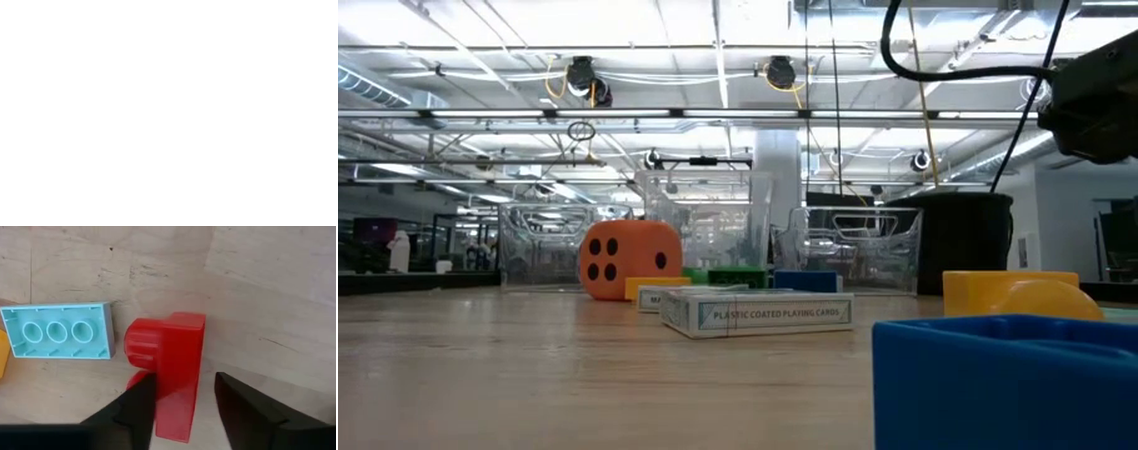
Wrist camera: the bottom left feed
- Before the grasp: does the pale teal block near x=57, y=331 fit within a 2 centimetres grip aperture? Answer yes or no.
- no
- Which is closer to where the photo was taken from, the pale teal block near x=57, y=331 or the red block near x=173, y=372? Reply in plain English.
- From the camera's viewpoint, the closer of the pale teal block near x=57, y=331 and the red block near x=173, y=372 is the red block.
- Estimate the actual length of the pale teal block near x=57, y=331. Reply in plain English.
- The physical length of the pale teal block near x=57, y=331 comes to roughly 6.4 centimetres.
